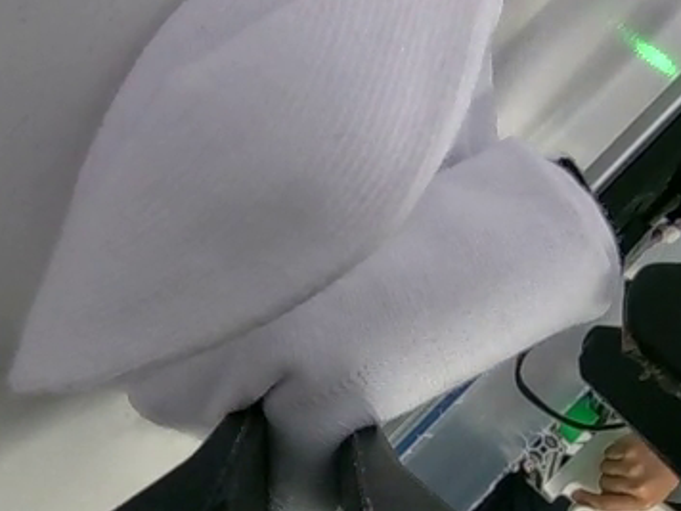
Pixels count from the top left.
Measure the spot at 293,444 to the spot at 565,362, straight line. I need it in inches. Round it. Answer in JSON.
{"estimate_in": 16}
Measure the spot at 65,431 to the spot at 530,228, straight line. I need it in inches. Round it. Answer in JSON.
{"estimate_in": 4}
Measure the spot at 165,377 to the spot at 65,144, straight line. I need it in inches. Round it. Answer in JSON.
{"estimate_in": 2}
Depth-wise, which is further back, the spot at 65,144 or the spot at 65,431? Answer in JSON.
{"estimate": "spot at 65,431"}
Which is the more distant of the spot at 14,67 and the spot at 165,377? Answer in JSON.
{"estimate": "spot at 165,377"}
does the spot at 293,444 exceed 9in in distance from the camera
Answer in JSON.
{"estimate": false}
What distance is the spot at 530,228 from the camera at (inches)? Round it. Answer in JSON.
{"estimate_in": 5}
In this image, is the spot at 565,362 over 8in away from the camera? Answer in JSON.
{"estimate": true}
